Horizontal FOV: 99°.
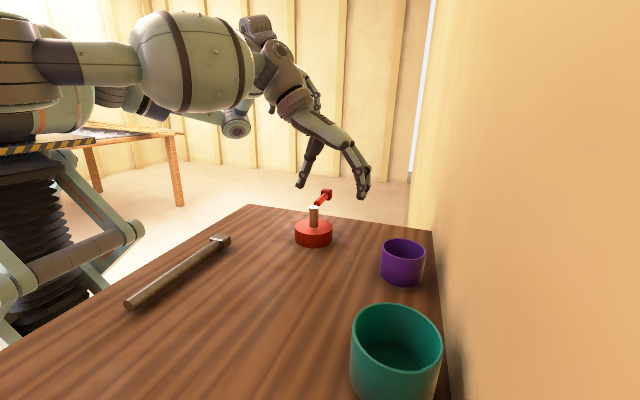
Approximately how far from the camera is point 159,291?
1.083 feet

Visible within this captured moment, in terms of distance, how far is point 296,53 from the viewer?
138.30 inches

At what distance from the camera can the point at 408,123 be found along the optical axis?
337.1 cm

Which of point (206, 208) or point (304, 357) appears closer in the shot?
point (304, 357)

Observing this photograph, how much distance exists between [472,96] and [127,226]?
71.1cm

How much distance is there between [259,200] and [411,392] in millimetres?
2802

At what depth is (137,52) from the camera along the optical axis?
310 mm

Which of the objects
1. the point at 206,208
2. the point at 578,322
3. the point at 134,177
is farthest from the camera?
the point at 134,177

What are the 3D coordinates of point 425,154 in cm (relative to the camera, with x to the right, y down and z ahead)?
(41.5, -17.9, 108.0)

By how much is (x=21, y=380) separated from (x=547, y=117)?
16.54 inches

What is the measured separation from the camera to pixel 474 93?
0.30 m

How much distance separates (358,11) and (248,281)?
3.65 meters

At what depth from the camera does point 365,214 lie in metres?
2.61

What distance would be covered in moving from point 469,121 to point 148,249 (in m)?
2.17

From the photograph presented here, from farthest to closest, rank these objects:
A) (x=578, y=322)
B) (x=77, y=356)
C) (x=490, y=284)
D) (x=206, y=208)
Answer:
(x=206, y=208) → (x=77, y=356) → (x=490, y=284) → (x=578, y=322)

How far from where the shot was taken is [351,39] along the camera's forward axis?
128.97 inches

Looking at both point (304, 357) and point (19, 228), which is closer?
point (304, 357)

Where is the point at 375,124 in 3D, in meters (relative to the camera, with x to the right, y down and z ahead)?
(0.707, -0.962, 3.497)

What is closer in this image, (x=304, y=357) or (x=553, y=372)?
(x=553, y=372)

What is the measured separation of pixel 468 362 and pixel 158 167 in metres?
4.76

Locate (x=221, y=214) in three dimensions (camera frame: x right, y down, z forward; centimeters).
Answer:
(-91.0, 13.4, 253.3)

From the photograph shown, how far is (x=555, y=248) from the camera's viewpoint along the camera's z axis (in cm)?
10.6

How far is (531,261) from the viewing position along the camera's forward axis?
0.12 meters
